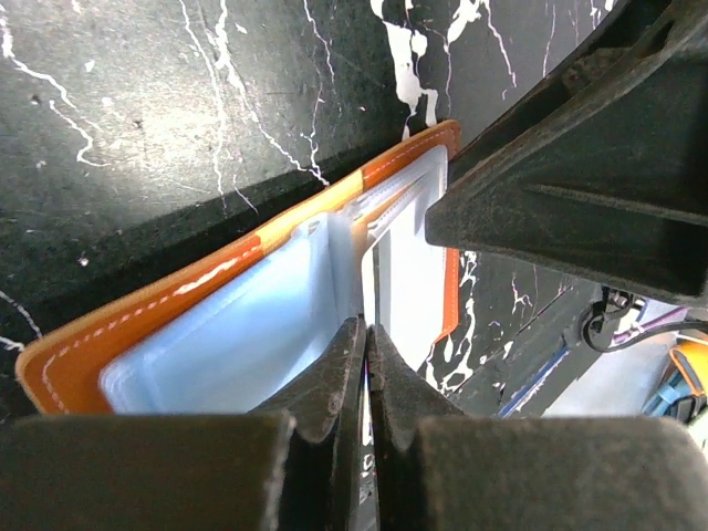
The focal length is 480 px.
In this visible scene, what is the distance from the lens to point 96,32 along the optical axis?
10.1cm

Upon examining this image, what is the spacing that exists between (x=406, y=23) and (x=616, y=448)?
15.2cm

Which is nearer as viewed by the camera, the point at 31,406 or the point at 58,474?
the point at 58,474

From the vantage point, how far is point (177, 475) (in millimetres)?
31

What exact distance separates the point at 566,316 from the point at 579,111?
269mm

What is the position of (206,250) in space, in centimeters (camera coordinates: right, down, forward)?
(-4.1, -0.4, 13.6)

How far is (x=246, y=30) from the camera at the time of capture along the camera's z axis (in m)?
0.121

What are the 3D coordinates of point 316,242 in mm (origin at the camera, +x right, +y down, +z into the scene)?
(-11, -7, 147)

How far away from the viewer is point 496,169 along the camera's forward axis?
134 mm

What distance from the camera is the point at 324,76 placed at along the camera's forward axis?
141 mm

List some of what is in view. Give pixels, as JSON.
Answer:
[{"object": "slick clear pocket", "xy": [233, 333]}]

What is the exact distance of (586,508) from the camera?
1.13 inches

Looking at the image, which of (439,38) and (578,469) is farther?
(439,38)

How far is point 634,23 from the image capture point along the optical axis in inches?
5.63

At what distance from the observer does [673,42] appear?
0.098m

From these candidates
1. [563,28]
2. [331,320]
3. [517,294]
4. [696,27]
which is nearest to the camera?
[696,27]

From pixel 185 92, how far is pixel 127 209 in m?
0.032

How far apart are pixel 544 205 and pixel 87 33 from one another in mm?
119
